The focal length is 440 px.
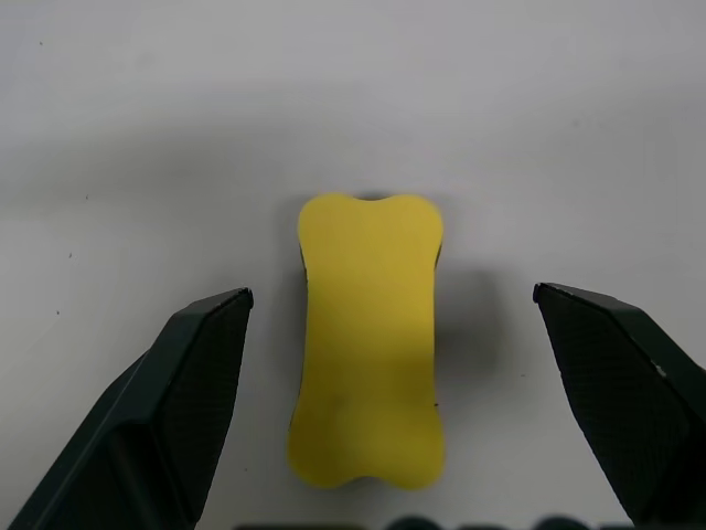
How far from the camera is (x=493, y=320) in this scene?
11.3 cm

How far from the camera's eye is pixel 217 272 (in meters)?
0.119

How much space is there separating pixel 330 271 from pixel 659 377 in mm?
65

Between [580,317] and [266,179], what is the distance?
8.9 cm

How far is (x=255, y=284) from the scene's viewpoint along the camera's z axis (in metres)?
0.118

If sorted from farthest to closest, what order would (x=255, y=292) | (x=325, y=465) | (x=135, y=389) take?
(x=255, y=292)
(x=325, y=465)
(x=135, y=389)

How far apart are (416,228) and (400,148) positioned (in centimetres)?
3.6

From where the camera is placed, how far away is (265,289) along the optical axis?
0.118 meters

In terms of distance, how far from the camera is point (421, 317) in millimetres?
99

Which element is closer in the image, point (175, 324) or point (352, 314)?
point (175, 324)

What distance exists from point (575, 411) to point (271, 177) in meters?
0.097

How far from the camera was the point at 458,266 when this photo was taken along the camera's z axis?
0.389ft

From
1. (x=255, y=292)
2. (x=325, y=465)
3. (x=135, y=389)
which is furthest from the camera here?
(x=255, y=292)

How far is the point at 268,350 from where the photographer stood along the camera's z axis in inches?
4.46

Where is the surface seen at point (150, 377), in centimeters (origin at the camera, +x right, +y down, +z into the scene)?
(-2.9, 1.7, 6.4)

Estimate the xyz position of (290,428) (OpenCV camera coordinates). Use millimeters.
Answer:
(-12, 35, 93)

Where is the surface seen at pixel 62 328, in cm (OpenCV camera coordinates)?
(-7.7, 1.7, 11.6)

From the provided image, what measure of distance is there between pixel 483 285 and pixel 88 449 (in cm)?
9.4

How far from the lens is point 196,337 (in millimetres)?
71

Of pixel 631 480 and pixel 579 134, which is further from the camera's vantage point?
pixel 579 134

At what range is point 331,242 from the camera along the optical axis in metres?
0.104

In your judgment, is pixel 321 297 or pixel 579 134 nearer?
pixel 321 297

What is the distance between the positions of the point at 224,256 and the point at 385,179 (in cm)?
5.1
